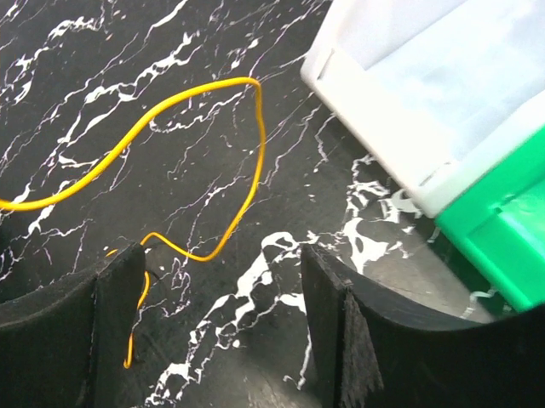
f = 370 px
Quick sanity check: is the green plastic bin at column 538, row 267 closer than 7.7 in to the end effector tips?
Answer:
Yes
